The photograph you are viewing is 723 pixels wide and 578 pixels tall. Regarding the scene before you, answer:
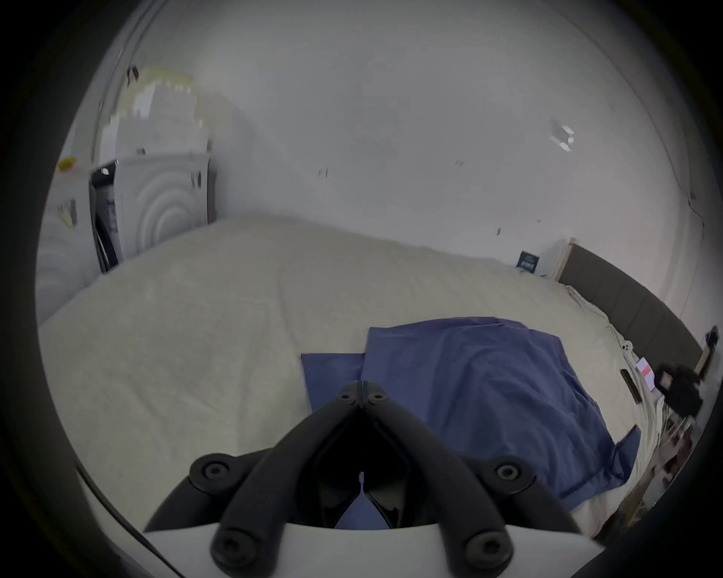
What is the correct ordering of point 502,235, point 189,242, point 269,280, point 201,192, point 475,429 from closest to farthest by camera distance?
point 475,429 < point 269,280 < point 189,242 < point 201,192 < point 502,235

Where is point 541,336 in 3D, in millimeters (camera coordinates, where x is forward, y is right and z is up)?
(399, 442, -116)

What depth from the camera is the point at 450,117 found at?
75.3cm

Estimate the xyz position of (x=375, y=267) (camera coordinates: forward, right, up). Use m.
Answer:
(0.608, 0.037, 0.063)

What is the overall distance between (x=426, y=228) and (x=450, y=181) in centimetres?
27.5

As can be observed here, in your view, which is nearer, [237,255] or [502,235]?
[237,255]

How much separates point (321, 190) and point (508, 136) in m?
1.040

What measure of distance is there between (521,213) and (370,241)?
91.4 centimetres

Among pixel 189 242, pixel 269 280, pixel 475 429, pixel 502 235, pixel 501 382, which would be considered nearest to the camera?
pixel 475 429

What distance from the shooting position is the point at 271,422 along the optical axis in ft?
0.616

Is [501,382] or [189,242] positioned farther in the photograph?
[189,242]

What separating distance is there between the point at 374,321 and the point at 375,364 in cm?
10.1

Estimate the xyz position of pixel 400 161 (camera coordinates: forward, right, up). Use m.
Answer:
(0.878, 0.178, 0.604)

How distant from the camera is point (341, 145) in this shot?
2.777 ft

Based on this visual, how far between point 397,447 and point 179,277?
1.714 feet

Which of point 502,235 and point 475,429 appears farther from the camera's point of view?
point 502,235

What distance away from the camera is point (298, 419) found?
0.200m

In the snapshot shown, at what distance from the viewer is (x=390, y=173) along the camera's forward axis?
2.980ft

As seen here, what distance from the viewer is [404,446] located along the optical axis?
2.30 inches

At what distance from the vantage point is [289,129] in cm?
80.3

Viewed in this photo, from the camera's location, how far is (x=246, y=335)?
0.939 ft

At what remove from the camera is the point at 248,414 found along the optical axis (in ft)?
0.618

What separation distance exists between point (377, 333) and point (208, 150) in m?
1.302
